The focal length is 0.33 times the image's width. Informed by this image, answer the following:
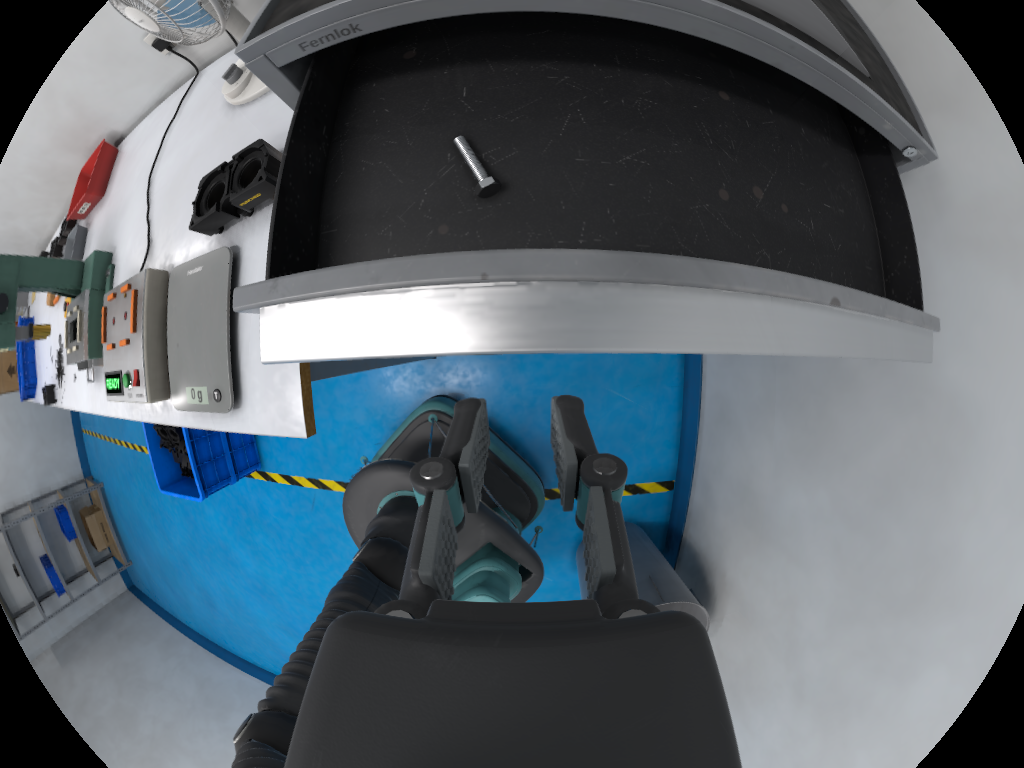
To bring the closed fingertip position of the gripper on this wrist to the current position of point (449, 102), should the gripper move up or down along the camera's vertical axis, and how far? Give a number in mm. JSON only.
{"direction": "up", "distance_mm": 256}

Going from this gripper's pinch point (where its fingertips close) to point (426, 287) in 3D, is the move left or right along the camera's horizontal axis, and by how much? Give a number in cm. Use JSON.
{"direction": "left", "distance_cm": 4.4}

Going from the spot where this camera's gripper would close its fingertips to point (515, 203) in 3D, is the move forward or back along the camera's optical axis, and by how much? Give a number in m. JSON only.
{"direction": "forward", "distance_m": 0.083}

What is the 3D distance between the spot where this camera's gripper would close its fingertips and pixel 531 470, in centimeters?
96.1

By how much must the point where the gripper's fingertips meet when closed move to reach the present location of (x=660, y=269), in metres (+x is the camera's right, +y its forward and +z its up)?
(0.069, 0.011, 0.078)

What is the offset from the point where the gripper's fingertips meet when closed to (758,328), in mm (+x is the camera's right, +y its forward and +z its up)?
(133, 15, 53)

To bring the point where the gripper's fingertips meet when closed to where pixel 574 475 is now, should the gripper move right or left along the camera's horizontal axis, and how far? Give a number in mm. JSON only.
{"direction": "right", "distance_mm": 17}

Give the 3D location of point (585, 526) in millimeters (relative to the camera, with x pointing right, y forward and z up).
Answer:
(22, 93, -43)

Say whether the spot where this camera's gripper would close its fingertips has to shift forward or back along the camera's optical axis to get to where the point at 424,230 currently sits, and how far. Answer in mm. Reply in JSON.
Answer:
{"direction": "forward", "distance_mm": 87}

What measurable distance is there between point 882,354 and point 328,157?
0.485 metres

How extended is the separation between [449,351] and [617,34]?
357 mm

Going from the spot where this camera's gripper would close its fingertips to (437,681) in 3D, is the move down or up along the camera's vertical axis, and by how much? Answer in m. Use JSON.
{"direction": "down", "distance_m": 0.022}

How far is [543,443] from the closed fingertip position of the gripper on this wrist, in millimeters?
999

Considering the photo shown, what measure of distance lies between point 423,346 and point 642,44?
361mm

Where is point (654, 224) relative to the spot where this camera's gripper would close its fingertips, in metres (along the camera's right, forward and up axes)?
(0.103, 0.081, 0.142)

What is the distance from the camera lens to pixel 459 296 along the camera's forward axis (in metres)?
0.152

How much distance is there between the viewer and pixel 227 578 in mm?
1282

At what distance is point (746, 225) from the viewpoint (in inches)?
8.34

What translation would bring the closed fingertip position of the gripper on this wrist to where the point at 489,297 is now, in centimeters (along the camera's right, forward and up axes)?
(-1.3, 1.8, 6.3)

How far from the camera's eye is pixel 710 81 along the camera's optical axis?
0.192m
